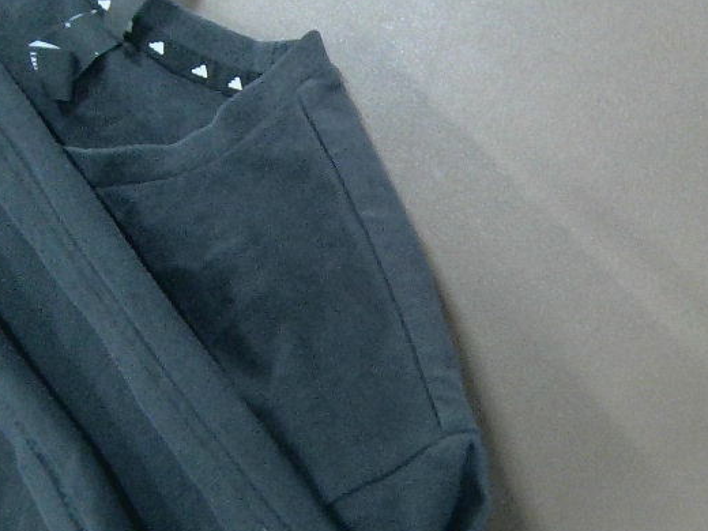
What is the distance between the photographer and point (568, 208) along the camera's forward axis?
0.669ft

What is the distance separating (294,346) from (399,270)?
0.153ft

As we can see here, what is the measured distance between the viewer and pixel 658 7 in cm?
20.4

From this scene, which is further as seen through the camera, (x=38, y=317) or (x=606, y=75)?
(x=38, y=317)

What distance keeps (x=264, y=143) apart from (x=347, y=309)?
2.80 inches

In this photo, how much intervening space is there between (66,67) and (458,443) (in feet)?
0.717

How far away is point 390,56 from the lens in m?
0.229

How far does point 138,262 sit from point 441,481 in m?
0.138

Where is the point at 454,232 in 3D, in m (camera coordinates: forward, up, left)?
(0.214, 0.011, -0.034)

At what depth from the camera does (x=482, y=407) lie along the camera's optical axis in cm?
20.4

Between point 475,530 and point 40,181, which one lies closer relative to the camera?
point 475,530

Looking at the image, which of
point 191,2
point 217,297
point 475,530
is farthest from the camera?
point 191,2

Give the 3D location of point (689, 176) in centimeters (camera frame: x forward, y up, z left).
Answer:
(19.5, 2.8, -10.5)

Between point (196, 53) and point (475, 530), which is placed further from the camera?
point (196, 53)

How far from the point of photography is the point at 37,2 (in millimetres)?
277

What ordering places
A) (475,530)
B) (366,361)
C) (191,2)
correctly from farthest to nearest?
(191,2) > (366,361) > (475,530)

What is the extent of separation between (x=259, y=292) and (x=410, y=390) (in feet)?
0.217

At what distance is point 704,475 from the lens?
0.602 feet

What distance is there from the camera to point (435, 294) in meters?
0.212

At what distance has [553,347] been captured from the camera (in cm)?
20.0

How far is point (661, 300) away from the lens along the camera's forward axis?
193mm

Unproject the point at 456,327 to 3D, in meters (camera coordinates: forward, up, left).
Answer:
(0.210, -0.021, -0.034)

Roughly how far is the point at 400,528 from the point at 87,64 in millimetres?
219
